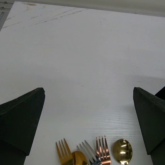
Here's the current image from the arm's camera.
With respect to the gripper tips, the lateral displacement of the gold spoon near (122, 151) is 6.1 cm right.
